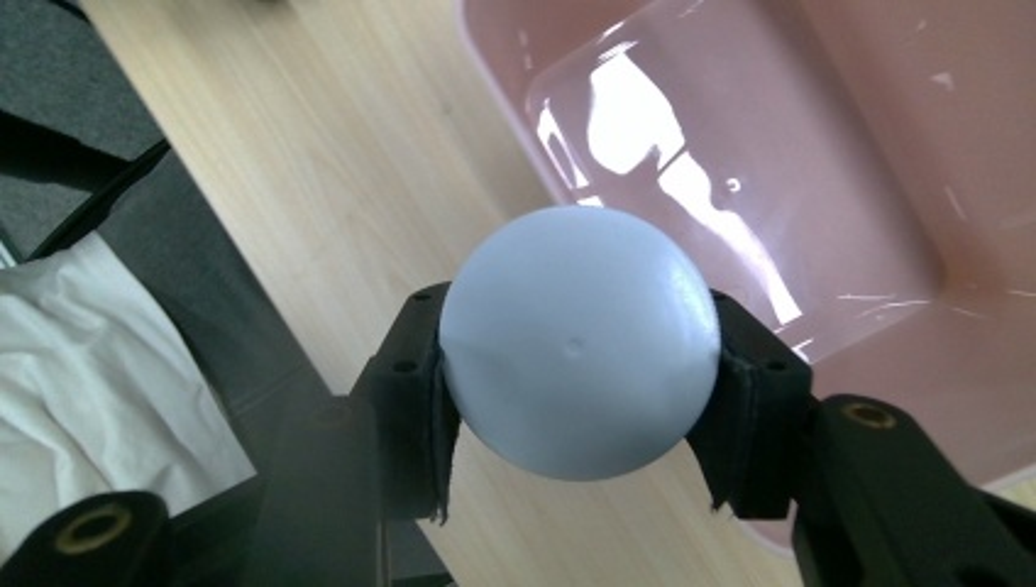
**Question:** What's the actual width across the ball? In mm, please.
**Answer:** about 43 mm

